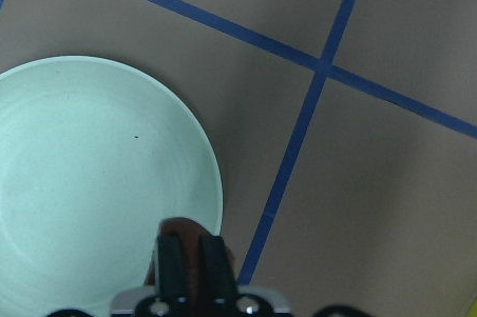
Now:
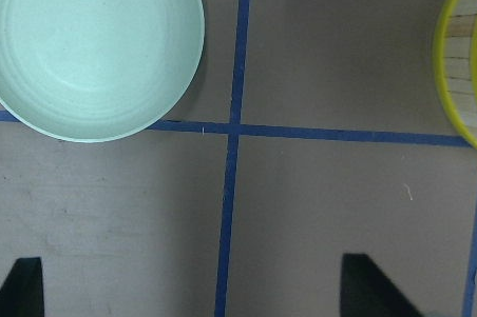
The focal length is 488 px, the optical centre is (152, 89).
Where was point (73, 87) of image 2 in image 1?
[29, 263]
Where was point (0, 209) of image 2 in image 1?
out of view
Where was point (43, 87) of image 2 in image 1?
out of view
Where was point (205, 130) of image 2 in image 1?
out of view
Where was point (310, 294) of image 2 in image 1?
out of view
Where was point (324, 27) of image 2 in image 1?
[348, 279]
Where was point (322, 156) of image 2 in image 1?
out of view
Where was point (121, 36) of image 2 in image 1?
[110, 217]
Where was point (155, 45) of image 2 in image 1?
[147, 242]
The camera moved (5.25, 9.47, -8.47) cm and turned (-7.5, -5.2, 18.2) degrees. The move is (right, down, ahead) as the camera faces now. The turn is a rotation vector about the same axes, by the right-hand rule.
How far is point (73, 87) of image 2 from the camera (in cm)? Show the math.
In image 1: (29, 263)
Lens distortion: small
With the camera's turn undone = (29, 263) rotated by (7.5, 5.2, -18.2) degrees = (126, 214)
Parallax in y = 214 - 87 = 127 px
Pixels from centre = 214 - 89 = 125 px
Depth = (focal length * move down - pixels from centre * move ahead) / parallax = (488 * 9.47 - 125 * (-8.47)) / 127 = (4621.36 - (-1058.75)) / 127 = 5680.11 / 127 = 44.7 cm
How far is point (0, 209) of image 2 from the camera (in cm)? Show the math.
In image 1: out of view, so can't triangulate
Depth by eye ≈ 45.9 cm
